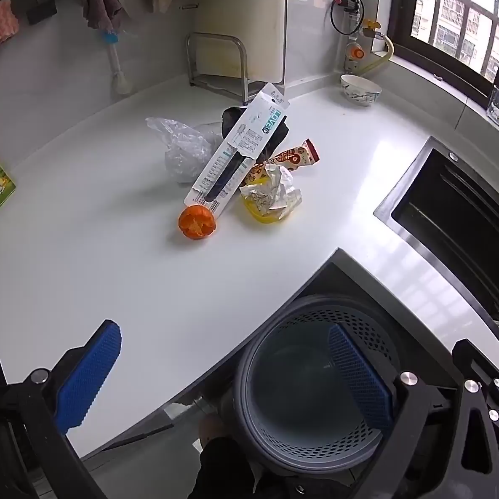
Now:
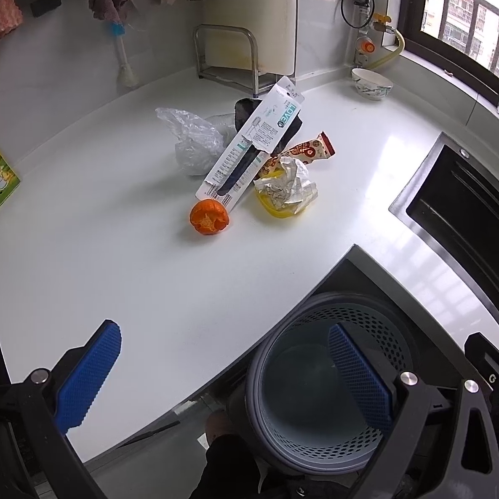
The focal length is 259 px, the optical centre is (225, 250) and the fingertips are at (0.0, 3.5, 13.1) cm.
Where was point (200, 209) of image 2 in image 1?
[188, 214]
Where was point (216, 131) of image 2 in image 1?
[204, 139]
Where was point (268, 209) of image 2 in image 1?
[254, 214]
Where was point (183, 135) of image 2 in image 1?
[172, 144]
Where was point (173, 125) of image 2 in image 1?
[162, 134]
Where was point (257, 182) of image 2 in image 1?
[243, 188]
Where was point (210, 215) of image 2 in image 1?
[197, 220]
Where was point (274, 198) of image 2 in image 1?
[259, 204]
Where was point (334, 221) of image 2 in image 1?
[320, 226]
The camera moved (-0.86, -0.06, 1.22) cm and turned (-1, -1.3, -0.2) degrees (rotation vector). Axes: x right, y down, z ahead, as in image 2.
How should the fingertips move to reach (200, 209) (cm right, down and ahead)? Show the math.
Match in image 1: (188, 214)
Lens distortion: small
Without the rotation = (188, 214) rotated by (1, 1.3, 0.2) degrees = (194, 209)
Shift in x = 194 - 200 = -6 px, too small to triangulate
Depth ≈ 29.8 cm
Right of the camera = (x - centre x) * depth / focal length = (200 - 225) * 29.8 / 259 = -2.9 cm
Down from the camera = (y - centre y) * depth / focal length = (209 - 250) * 29.8 / 259 = -4.7 cm
From the fingertips = (right, down, depth) - fingertips = (-2.9, -4.7, 29.8) - (0.0, 3.5, 13.1) = (-2.9, -8.2, 16.7) cm
If I closed now, would that point be between the fingertips? no
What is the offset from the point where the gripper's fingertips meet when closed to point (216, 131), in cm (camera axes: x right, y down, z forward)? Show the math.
Match in image 1: (204, 139)
Lens distortion: small
Without the rotation = (204, 139) rotated by (1, 1.3, 0.2) degrees = (210, 134)
Shift in x = 210 - 216 = -6 px, too small to triangulate
Depth ≈ 31.5 cm
Right of the camera ≈ -1.2 cm
Down from the camera ≈ -15.7 cm
From the fingertips = (right, down, depth) - fingertips = (-1.2, -15.7, 31.5) - (0.0, 3.5, 13.1) = (-1.2, -19.2, 18.4) cm
If I closed now, would that point be between the fingertips? no
